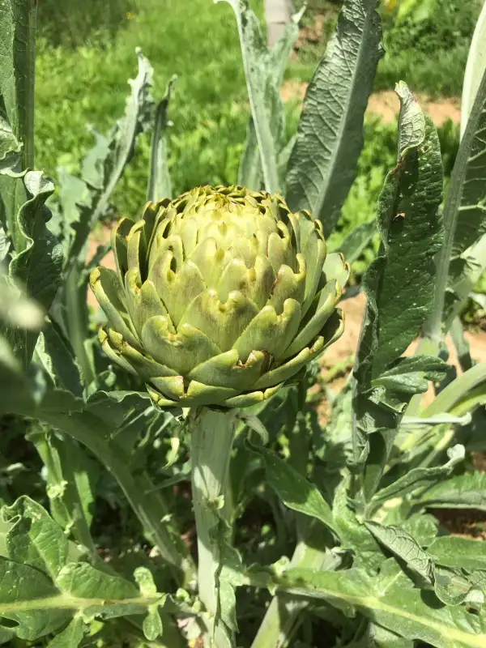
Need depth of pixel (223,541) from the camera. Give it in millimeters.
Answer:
479 millimeters
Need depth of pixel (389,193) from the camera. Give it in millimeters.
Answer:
412 millimeters
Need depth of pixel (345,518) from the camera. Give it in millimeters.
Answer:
500 millimeters
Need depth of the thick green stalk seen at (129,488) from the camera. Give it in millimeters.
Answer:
517 millimeters
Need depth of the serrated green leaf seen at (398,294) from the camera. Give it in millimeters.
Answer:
445 millimeters
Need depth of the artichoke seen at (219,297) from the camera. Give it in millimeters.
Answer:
397 millimeters
